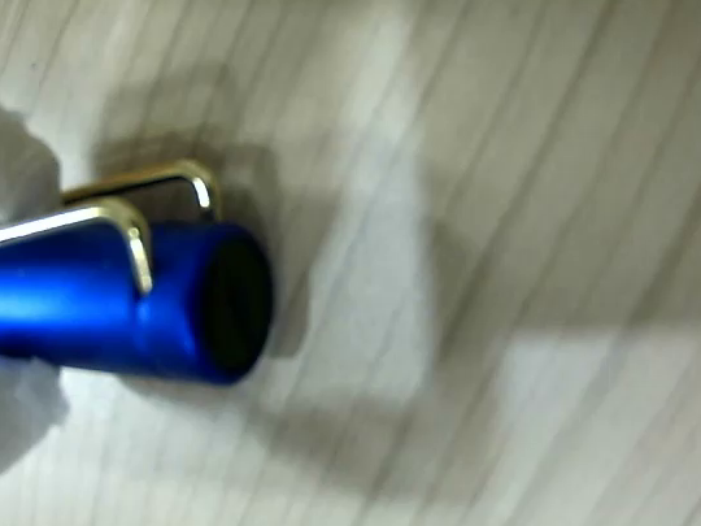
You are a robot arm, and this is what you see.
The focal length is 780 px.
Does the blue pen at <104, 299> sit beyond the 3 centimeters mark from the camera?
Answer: yes
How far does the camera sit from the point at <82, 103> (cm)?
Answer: 6.6 centimeters
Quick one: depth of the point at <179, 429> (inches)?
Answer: 2.7 inches
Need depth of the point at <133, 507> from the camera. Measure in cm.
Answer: 7.3 centimeters
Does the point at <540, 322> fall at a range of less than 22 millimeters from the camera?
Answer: no
